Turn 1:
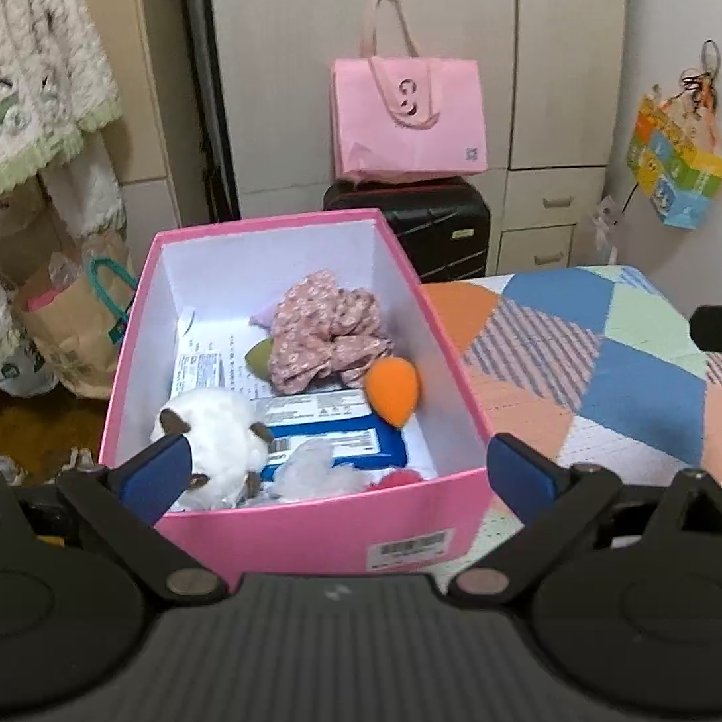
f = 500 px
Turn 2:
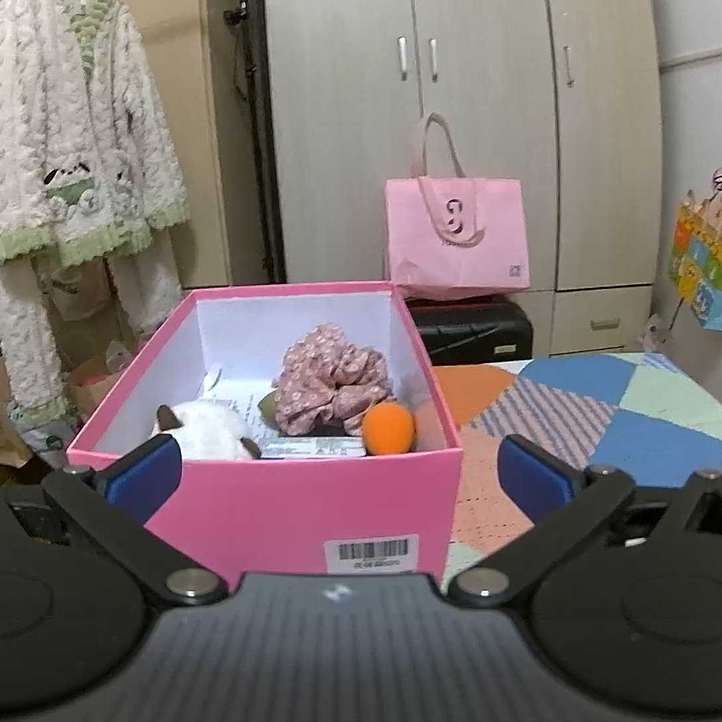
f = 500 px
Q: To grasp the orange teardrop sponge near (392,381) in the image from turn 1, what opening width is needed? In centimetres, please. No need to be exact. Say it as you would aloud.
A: Five centimetres
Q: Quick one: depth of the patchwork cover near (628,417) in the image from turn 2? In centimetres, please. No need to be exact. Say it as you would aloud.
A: Forty centimetres
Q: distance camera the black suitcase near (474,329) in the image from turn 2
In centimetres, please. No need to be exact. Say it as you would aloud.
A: Ninety-nine centimetres
